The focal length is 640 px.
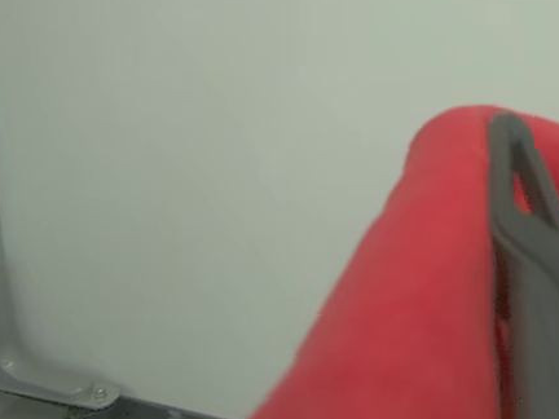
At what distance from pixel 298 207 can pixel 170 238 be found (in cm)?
21.5

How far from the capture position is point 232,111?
849 mm

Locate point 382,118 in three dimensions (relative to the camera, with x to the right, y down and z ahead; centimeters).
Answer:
(11.8, -10.8, 74.4)

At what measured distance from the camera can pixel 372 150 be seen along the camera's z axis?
0.766 metres

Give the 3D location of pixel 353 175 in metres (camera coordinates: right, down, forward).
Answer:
(0.090, -0.043, 0.790)

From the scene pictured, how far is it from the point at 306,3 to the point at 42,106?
0.446m

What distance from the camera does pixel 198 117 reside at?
0.877 meters

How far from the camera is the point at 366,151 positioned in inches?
30.29

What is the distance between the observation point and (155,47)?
874 mm

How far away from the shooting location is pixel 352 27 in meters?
0.727

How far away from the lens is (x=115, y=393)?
1.093 meters

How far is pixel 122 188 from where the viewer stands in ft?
3.213

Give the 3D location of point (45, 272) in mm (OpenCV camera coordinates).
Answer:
(-343, 92, 1108)

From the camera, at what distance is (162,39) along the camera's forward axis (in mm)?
865

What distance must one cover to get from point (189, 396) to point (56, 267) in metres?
0.282

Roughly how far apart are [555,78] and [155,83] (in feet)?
1.696
